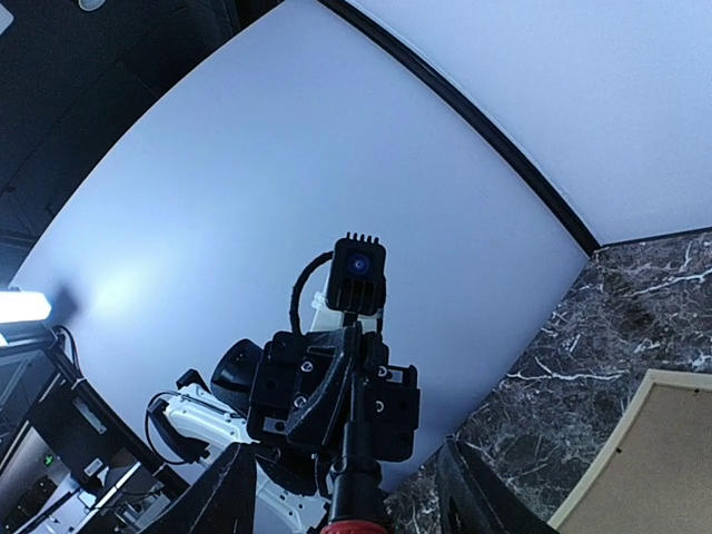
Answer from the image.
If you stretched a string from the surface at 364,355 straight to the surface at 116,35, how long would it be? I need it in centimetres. 306.8 centimetres
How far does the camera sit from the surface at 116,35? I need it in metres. Around 2.061 metres.
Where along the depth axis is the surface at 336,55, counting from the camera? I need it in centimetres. About 75.8 centimetres from the camera.
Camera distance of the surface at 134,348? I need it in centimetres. 67.4 centimetres, roughly.
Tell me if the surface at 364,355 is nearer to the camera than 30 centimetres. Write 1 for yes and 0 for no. 1
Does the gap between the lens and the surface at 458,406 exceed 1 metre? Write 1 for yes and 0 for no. 0
